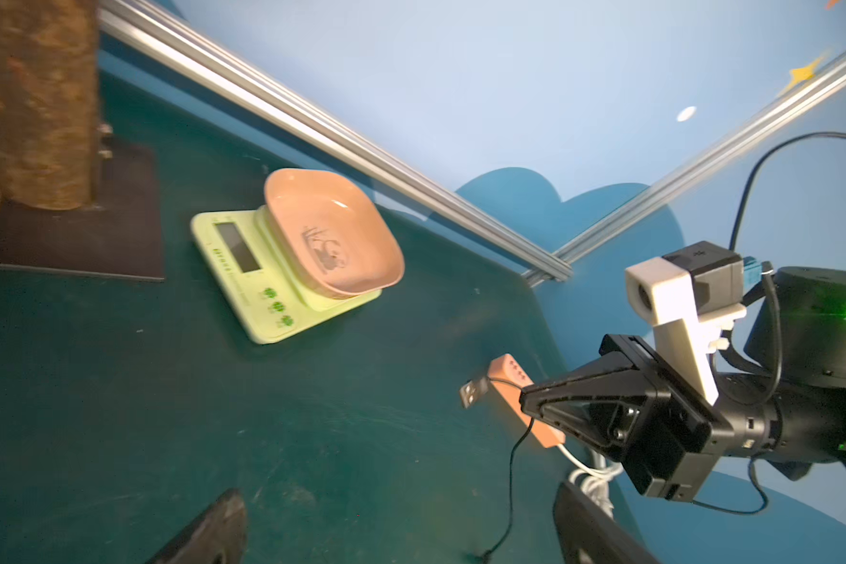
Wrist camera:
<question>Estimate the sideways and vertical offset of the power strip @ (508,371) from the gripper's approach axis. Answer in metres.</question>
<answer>0.165 m to the right; 0.219 m down</answer>
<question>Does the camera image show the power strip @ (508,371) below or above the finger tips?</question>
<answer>above</answer>
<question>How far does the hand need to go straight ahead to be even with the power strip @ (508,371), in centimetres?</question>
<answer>33.3 cm</answer>
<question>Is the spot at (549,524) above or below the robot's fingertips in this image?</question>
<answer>below</answer>
